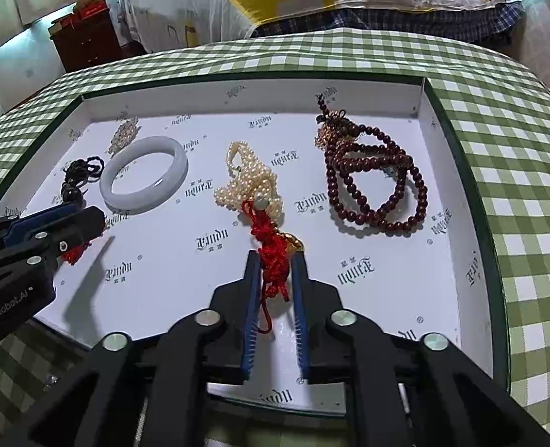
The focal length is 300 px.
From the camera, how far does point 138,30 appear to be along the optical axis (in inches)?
48.94

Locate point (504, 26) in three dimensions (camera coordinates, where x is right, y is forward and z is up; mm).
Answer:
(969, 759, 777)

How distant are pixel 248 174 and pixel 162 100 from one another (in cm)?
14.6

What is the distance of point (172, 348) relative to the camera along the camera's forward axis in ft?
0.226

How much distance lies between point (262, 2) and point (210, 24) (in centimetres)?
11.5

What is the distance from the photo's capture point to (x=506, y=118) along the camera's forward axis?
0.665 ft

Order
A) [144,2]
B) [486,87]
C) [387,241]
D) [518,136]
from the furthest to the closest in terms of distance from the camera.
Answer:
[144,2]
[486,87]
[518,136]
[387,241]

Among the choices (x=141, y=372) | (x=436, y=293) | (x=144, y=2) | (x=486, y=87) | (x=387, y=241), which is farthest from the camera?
(x=144, y=2)

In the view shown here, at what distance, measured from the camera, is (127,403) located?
0.057 meters

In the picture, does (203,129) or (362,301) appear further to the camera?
(203,129)

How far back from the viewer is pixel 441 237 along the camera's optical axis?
0.475ft

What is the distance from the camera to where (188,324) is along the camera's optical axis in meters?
0.078

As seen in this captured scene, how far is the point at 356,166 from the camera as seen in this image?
16.6cm

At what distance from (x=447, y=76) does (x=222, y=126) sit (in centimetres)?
22.4

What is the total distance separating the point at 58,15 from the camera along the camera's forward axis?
4.564 ft

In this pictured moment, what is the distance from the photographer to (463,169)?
0.131m

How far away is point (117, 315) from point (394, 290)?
14.1 cm

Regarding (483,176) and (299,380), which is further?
(483,176)

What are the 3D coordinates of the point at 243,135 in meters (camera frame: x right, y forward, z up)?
(-0.024, 0.215, 0.065)

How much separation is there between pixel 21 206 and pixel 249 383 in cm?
24.0

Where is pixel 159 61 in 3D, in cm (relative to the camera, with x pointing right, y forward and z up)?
(-16.9, 36.3, 23.0)

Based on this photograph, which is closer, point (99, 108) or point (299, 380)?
point (299, 380)

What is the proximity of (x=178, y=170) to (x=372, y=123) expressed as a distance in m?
0.145
